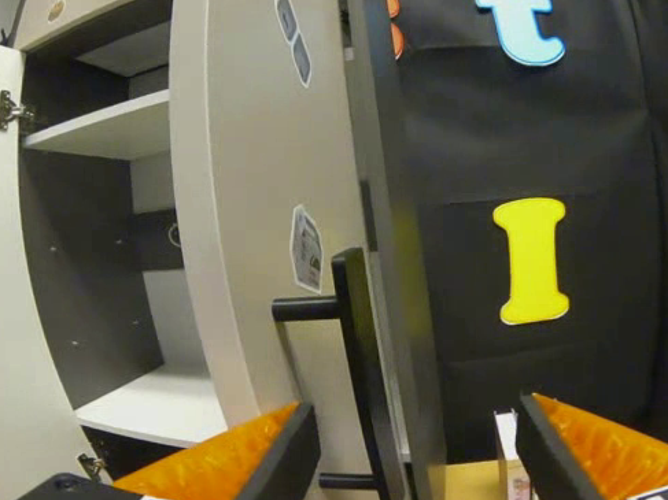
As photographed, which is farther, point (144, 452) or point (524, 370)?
point (524, 370)

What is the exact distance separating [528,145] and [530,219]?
0.181m

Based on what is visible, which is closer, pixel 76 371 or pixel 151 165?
pixel 76 371

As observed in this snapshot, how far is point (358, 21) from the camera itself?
330 mm

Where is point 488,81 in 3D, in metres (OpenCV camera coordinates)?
(0.327, -0.411, 0.836)

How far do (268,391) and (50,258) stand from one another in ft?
1.879

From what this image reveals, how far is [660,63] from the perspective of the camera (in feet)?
2.315

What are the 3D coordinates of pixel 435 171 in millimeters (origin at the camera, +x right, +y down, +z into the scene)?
(208, -182, 872)

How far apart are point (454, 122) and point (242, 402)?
2.811ft

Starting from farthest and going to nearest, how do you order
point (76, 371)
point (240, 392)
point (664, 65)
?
1. point (664, 65)
2. point (76, 371)
3. point (240, 392)

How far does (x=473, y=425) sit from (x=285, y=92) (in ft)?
3.186

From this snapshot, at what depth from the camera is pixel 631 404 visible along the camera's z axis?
0.841 m

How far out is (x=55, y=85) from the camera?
538 mm

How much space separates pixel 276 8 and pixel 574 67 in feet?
2.926

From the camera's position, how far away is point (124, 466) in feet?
1.890

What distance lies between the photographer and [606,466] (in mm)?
83

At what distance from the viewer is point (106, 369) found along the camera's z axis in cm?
63.3

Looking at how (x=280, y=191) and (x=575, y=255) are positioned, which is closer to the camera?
(x=280, y=191)

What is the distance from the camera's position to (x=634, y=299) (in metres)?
0.815

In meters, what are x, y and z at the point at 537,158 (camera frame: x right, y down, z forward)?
(0.425, -0.216, 0.833)

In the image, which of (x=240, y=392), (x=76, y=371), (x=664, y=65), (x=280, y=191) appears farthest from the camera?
(x=664, y=65)

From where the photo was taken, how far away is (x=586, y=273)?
0.838 metres

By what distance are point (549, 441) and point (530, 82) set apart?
0.931 meters
